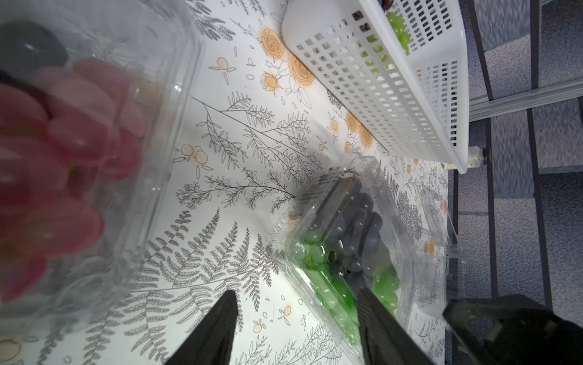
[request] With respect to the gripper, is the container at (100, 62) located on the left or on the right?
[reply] left
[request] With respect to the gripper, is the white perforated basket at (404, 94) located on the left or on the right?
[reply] right
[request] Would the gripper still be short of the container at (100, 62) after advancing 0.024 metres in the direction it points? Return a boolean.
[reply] true
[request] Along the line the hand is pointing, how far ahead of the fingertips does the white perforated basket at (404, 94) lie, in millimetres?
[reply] 142 millimetres
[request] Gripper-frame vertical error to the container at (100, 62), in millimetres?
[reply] up: 91 millimetres
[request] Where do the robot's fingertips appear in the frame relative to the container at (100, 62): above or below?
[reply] below
